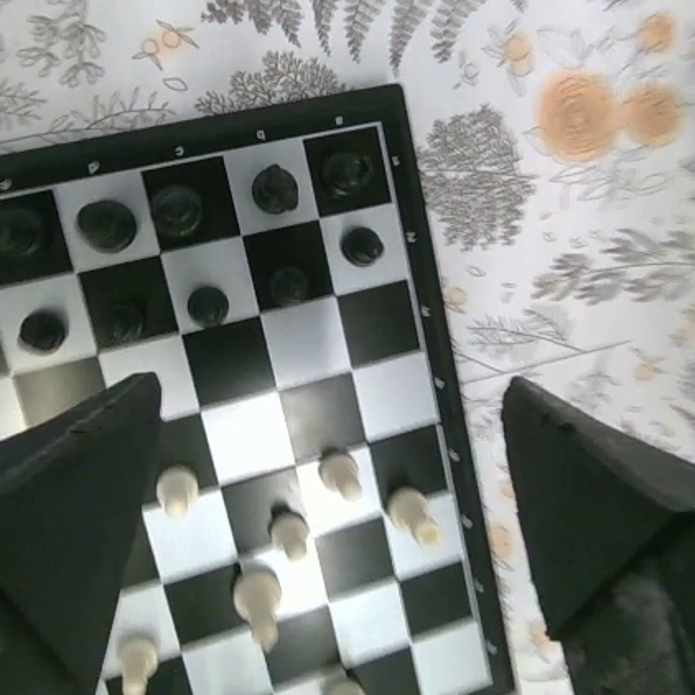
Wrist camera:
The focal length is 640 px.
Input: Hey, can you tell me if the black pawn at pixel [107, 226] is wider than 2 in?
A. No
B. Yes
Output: A
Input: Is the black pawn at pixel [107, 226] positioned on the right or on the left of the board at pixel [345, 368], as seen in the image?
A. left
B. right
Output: A
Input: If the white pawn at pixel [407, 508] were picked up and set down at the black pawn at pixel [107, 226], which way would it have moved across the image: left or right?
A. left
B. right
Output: A
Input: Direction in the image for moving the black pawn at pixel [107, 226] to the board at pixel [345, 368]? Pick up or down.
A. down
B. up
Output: A
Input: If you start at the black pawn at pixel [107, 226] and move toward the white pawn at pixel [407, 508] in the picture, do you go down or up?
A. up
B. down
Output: B
